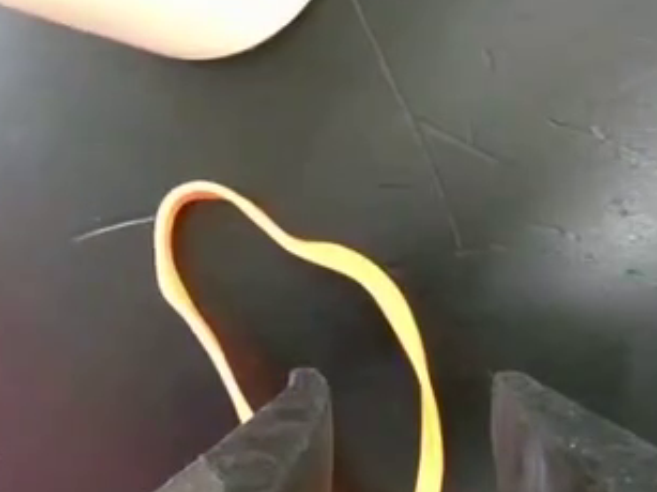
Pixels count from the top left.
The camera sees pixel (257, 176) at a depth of 12 cm.
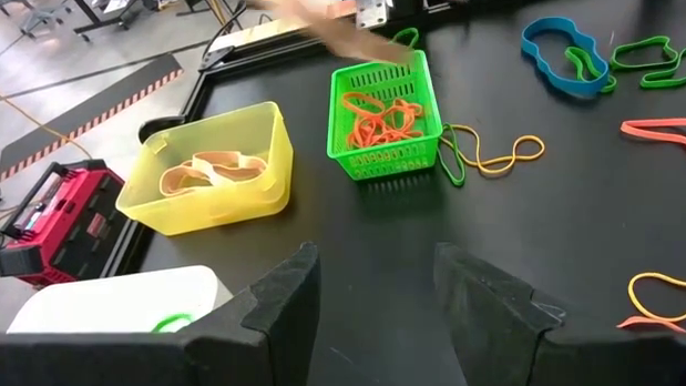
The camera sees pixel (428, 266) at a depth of 32 cm.
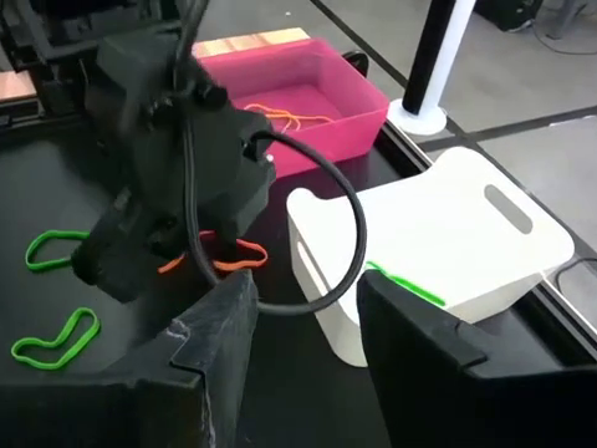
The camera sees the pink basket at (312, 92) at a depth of 58 cm.
